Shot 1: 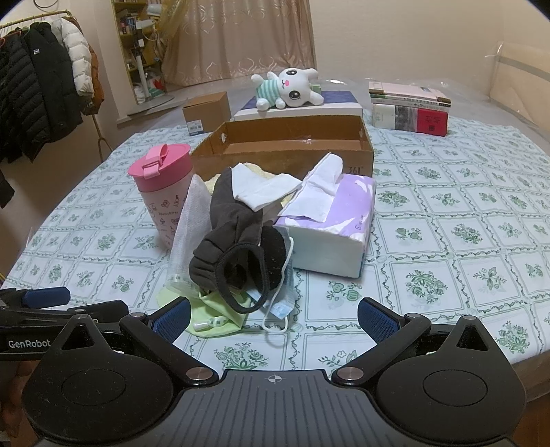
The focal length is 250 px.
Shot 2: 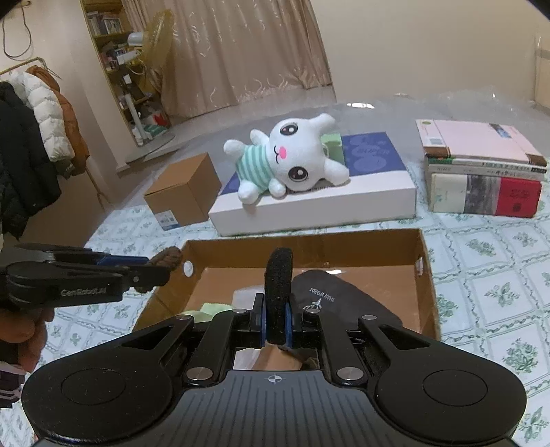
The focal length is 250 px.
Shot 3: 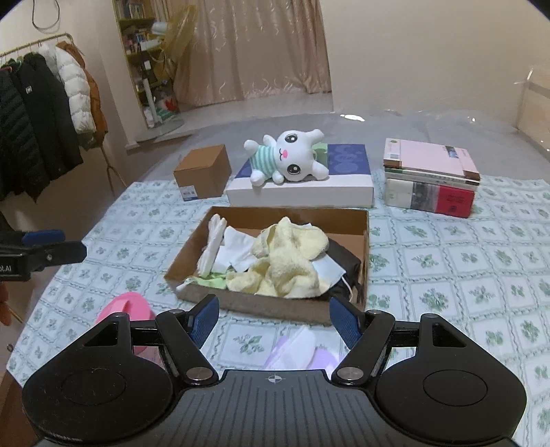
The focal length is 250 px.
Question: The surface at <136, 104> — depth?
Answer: 62.4 inches.

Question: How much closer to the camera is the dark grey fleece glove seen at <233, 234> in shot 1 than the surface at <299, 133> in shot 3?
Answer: 12.5 inches.

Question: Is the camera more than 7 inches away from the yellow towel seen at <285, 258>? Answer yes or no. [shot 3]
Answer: Yes.

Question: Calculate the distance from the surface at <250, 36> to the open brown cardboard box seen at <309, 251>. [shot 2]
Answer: 73.1 inches.

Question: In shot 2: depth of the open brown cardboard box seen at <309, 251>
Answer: 13.3 inches.

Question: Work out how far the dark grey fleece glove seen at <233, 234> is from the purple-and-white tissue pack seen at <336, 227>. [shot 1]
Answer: 4.0 inches.

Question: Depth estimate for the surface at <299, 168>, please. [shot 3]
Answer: 22.2 inches.

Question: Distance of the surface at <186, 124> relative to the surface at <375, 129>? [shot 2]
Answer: 64.8 inches.

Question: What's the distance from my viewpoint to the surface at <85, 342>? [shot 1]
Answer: 2.6 inches.

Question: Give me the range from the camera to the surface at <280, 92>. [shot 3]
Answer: 73.8 inches.

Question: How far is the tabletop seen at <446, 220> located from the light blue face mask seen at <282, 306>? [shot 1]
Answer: 11.2 inches.

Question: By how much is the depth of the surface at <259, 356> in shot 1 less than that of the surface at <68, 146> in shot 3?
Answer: 23.4 inches.

